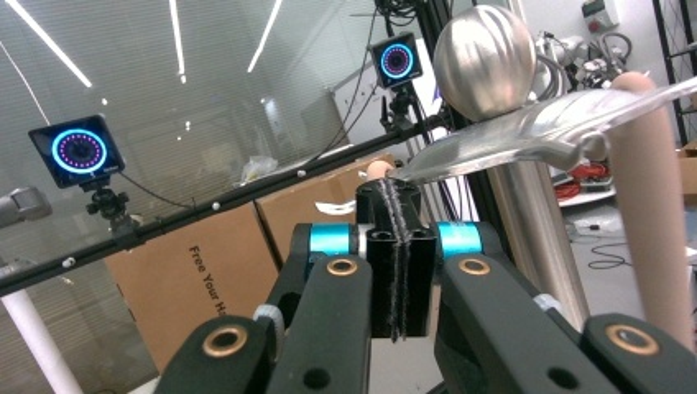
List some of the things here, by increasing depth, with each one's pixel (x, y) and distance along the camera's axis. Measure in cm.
black ring light camera: [83, 151]; 74.4 cm
black metal rail: [234, 199]; 95.9 cm
black ring light camera: [396, 61]; 104.6 cm
white pole: [18, 304]; 151.3 cm
cardboard box: [178, 281]; 155.0 cm
cardboard box: [280, 212]; 172.7 cm
clear plastic bag: [257, 166]; 201.5 cm

